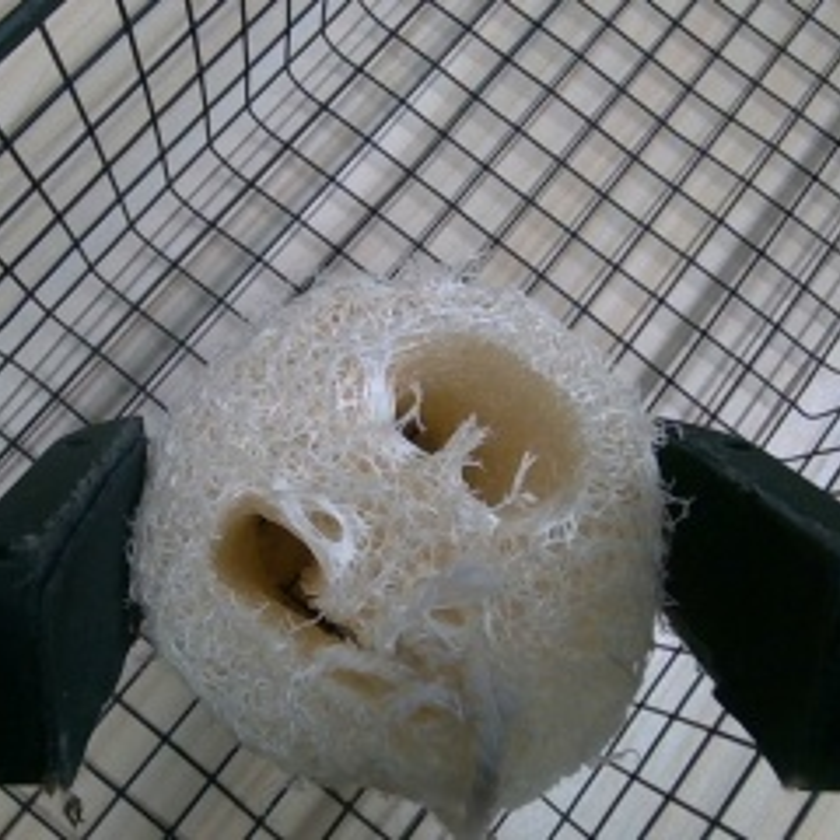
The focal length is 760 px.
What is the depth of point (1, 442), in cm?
16.2
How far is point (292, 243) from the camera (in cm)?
17.4
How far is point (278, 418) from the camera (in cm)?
7.6
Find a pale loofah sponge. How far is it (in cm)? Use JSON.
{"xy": [397, 551], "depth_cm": 7.1}
